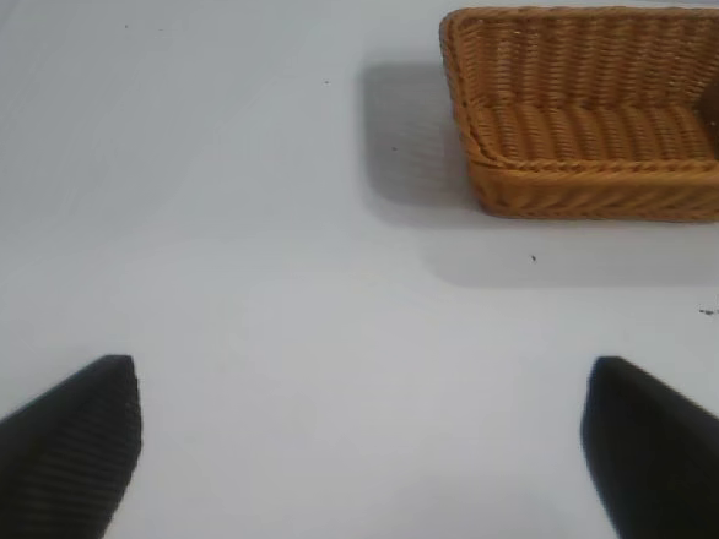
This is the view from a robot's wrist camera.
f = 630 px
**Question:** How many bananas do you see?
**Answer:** None, there are no bananas.

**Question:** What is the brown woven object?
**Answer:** It is a basket.

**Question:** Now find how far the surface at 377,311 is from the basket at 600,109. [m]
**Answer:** about 0.263 m

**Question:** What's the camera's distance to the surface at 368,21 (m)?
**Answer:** about 0.577 m

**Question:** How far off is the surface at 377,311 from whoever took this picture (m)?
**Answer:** about 0.395 m

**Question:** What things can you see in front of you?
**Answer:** I can see a brown woven basket on a white surface, with dark gripper fingers at the lower corners.

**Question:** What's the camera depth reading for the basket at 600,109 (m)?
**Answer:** about 0.506 m

